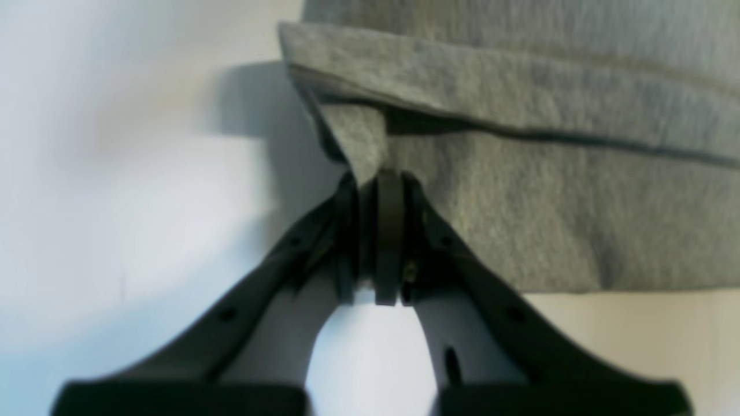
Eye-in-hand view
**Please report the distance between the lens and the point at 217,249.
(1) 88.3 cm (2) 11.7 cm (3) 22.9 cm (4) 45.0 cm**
(2)

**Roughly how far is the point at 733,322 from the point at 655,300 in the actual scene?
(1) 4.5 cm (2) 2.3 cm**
(1)

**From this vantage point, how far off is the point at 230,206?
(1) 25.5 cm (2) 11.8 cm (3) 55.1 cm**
(2)

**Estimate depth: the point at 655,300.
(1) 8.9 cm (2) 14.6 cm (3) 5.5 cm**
(2)

